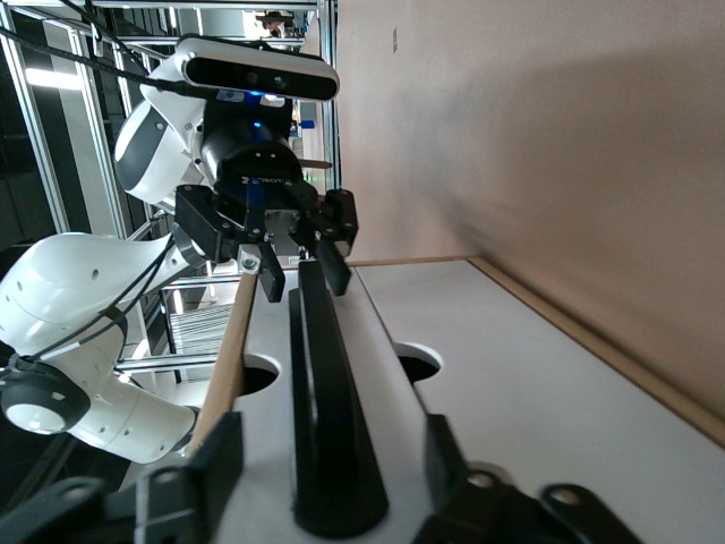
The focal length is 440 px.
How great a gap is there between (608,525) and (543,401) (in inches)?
3.86

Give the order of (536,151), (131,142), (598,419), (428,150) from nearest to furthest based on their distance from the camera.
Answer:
(598,419)
(536,151)
(131,142)
(428,150)

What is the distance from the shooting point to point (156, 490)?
0.107m

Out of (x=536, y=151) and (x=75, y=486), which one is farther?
(x=536, y=151)

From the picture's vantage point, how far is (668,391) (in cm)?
18.7

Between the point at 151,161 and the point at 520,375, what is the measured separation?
331mm

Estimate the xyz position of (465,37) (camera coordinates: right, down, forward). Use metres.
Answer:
(0.089, -0.210, 0.387)

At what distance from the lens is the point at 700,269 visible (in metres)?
0.170

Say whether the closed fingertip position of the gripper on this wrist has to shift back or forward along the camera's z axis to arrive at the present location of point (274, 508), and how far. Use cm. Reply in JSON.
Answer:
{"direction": "back", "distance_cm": 2.7}

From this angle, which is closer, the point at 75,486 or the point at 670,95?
the point at 75,486

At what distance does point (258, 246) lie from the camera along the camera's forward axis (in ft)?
0.955

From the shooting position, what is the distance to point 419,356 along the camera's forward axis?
0.238 m

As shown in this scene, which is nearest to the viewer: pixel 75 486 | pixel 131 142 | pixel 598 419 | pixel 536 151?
pixel 75 486

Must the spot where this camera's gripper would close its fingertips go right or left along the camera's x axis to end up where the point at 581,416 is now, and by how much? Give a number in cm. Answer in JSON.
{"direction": "right", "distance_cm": 10.0}

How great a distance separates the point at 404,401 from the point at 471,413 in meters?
0.028

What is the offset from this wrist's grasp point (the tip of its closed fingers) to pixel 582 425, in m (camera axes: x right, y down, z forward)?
(0.098, 0.001, 0.010)

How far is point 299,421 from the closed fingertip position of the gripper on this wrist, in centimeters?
1.5

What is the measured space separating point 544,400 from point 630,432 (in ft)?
0.110

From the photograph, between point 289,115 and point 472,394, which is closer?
point 472,394

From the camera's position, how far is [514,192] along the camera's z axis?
0.318m

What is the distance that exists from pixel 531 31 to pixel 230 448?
29.7 centimetres

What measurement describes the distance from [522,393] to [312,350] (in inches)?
3.80

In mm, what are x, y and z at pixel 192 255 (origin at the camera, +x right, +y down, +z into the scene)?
(-158, -17, 400)

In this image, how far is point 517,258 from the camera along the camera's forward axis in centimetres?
32.1

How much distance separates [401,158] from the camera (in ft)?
2.067

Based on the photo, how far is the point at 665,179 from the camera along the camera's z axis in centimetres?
18.4

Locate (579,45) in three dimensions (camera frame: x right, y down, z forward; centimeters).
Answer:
(11.6, -12.3, 23.5)
